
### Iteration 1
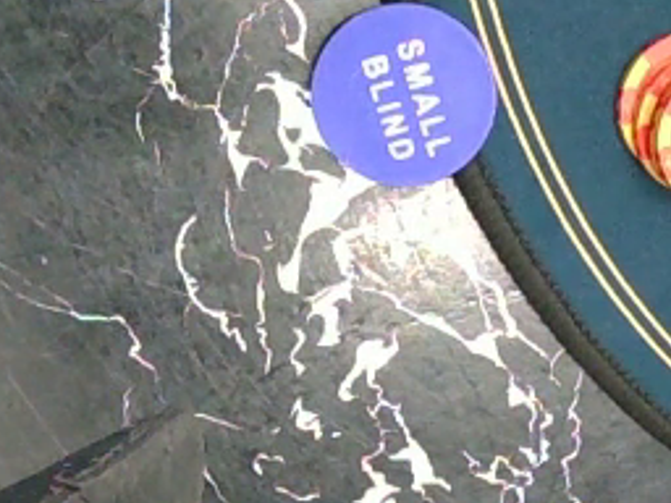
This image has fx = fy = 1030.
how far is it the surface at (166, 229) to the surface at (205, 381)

Roughly 0.045 meters.

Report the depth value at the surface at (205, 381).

Its depth is about 0.294 meters.

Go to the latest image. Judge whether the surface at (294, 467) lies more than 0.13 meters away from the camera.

Yep

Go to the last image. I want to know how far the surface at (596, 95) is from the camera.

0.282 meters or so.


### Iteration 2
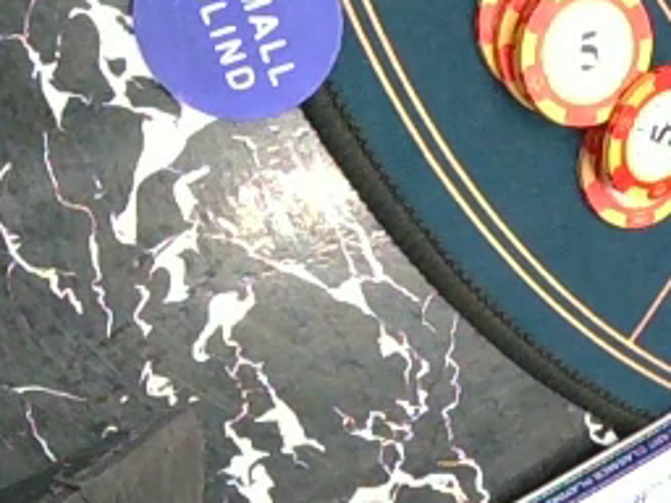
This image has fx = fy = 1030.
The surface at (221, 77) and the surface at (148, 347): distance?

I get 0.073 meters.

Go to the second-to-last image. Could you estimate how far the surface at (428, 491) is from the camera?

Looks like 0.315 meters.

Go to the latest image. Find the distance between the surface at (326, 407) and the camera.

Roughly 0.297 meters from the viewpoint.

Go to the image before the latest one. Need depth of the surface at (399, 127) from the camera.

Approximately 0.274 meters.

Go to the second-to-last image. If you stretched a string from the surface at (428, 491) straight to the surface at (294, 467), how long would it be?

roughly 0.043 meters

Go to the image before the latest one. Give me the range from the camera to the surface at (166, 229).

The camera is 0.280 meters from the surface at (166, 229).

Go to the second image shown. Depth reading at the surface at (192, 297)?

It's 0.277 meters away.

